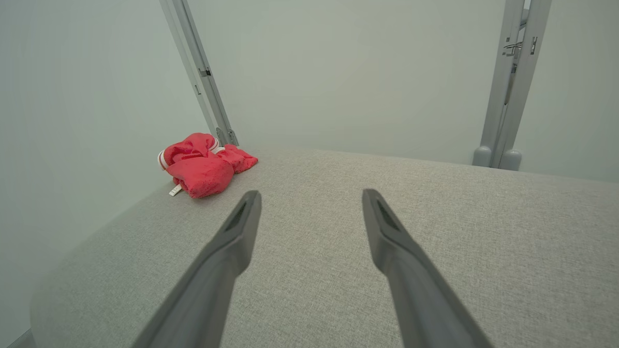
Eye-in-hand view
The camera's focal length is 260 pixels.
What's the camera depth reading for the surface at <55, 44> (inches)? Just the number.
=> 23.1
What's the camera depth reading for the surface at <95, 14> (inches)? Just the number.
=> 25.7
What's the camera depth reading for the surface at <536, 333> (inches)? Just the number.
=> 7.5
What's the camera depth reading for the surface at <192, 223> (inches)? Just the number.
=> 15.2
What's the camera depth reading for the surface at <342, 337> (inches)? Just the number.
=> 8.5
